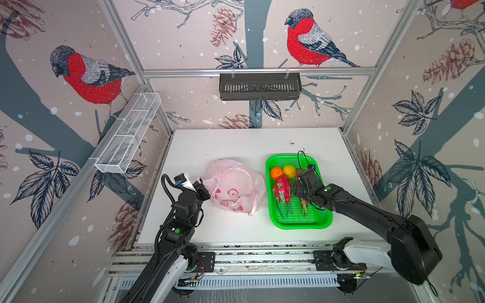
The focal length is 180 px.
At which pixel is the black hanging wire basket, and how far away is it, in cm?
(286, 85), 97.4 cm
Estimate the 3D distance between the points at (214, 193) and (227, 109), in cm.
60.7
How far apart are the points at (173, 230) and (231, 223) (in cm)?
33.6
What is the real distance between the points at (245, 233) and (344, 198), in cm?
46.5
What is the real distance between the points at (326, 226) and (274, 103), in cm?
74.0
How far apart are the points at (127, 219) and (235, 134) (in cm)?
76.3
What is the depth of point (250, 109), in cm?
118.3
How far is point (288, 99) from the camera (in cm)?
114.9
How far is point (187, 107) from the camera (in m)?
1.18
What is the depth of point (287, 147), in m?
1.16
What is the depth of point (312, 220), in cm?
85.6
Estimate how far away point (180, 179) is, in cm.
66.9
